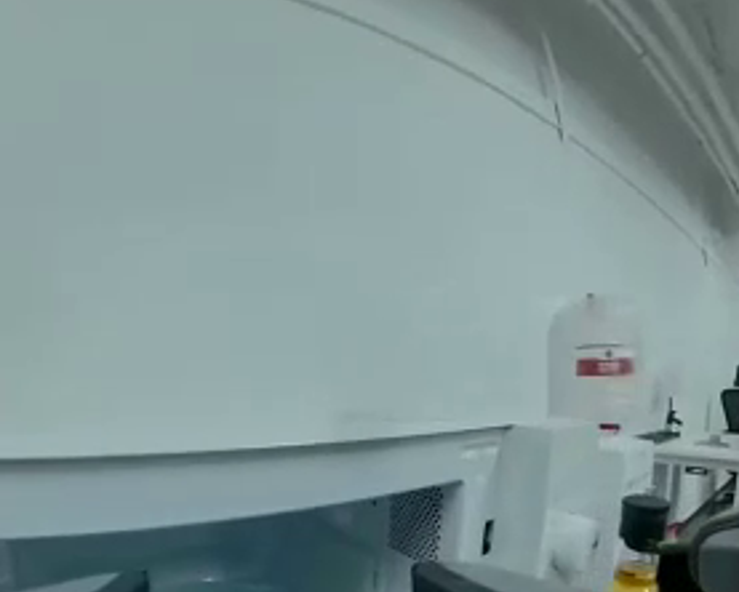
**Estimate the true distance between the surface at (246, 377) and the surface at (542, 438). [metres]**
0.663 m

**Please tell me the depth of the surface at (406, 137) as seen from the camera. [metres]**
1.206 m

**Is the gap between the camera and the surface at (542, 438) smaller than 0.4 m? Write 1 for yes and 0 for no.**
1

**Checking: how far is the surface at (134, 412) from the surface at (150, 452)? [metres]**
0.652 m

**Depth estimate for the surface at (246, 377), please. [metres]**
0.789 m

